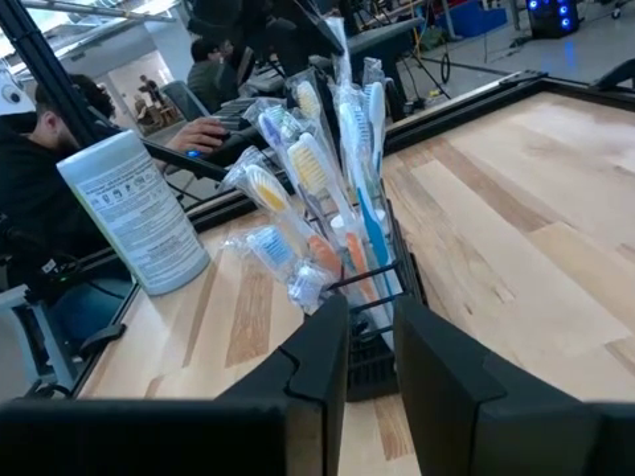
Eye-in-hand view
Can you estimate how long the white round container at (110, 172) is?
21.3 centimeters
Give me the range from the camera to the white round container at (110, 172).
53.2 centimeters
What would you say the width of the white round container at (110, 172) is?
10.3 centimeters
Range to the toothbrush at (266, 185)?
22.8 centimeters
